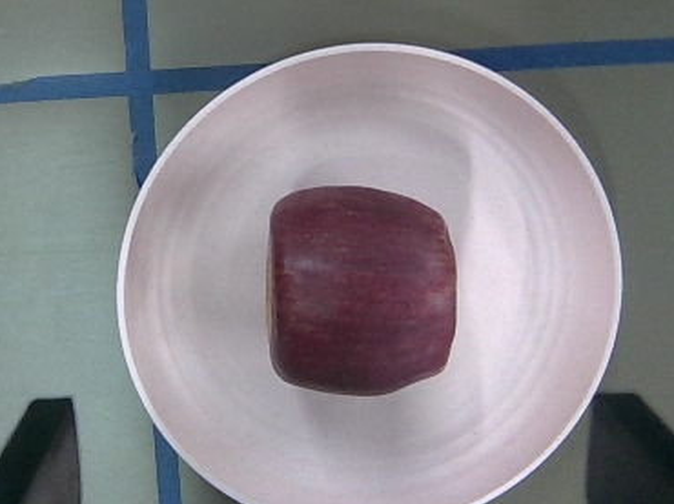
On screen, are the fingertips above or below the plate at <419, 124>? below
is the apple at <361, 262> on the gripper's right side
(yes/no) yes
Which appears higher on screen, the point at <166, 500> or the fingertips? the fingertips
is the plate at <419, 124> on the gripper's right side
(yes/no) yes
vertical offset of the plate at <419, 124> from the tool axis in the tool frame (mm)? 35 mm up
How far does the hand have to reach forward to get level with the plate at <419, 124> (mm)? 197 mm
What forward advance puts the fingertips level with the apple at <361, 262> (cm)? 12.4 cm
